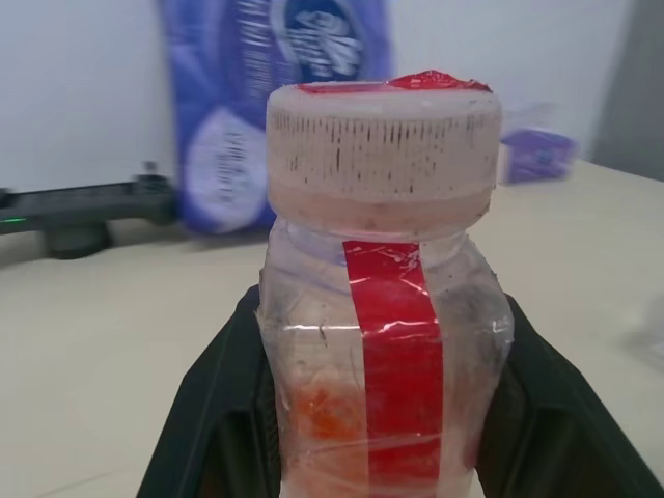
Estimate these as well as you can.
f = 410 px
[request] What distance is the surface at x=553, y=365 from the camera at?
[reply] It's 2.6 in away.
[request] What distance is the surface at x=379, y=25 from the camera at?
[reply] It's 17.7 in away.
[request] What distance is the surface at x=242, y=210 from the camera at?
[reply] It's 15.8 in away.
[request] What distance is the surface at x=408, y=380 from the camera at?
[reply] It's 2.3 in away.
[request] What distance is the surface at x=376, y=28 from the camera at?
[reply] It's 17.6 in away.
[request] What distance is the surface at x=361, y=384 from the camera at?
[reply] It's 2.4 in away.
